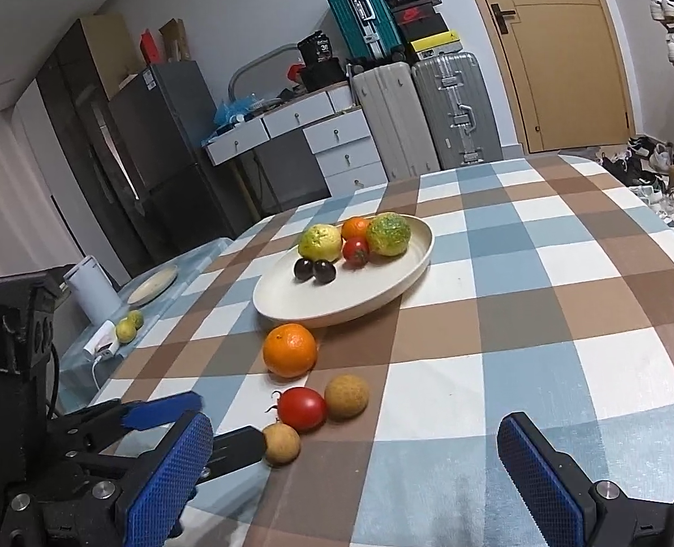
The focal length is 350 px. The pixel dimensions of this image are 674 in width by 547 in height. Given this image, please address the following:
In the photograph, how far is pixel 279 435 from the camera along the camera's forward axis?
0.200 m

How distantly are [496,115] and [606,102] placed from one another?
990 mm

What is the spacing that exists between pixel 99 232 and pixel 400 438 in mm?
3721

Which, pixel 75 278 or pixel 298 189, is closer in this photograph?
pixel 75 278

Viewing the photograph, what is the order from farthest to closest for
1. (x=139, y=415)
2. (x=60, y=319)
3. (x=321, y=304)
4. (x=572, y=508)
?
(x=60, y=319), (x=321, y=304), (x=139, y=415), (x=572, y=508)

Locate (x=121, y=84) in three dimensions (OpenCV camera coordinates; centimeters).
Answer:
(-165.4, -151.7, 200.1)

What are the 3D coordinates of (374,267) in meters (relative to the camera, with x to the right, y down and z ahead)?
(0.041, -0.007, 0.384)

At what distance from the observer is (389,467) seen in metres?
0.176

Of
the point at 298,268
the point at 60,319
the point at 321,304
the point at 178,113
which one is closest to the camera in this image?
the point at 321,304

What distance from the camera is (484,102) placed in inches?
64.32

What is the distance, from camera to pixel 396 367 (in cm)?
24.7

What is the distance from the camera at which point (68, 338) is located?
1.099 m

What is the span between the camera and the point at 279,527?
0.161 m

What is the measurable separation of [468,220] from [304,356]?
0.274m

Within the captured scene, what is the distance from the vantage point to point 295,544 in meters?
0.148

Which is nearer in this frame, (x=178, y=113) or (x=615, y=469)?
(x=615, y=469)

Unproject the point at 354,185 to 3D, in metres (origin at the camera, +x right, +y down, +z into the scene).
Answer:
(0.104, -0.546, 2.109)

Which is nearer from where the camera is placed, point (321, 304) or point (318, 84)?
point (321, 304)

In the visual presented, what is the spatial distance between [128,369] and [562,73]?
2.958 metres

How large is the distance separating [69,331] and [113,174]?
1.981m

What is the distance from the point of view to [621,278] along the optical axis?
227mm

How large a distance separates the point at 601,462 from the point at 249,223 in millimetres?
2676

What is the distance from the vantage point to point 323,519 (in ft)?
0.520
